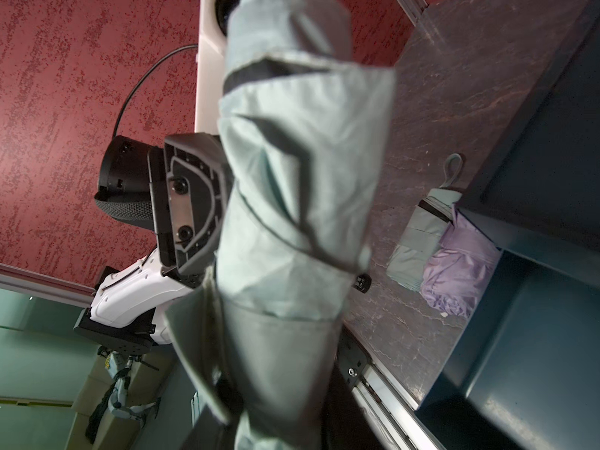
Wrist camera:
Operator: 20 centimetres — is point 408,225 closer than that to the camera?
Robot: No
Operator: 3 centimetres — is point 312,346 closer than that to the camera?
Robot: No
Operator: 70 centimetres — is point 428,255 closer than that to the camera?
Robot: Yes
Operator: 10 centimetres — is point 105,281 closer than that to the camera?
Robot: No
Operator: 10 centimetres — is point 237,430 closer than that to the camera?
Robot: Yes
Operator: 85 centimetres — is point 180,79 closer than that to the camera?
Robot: Yes
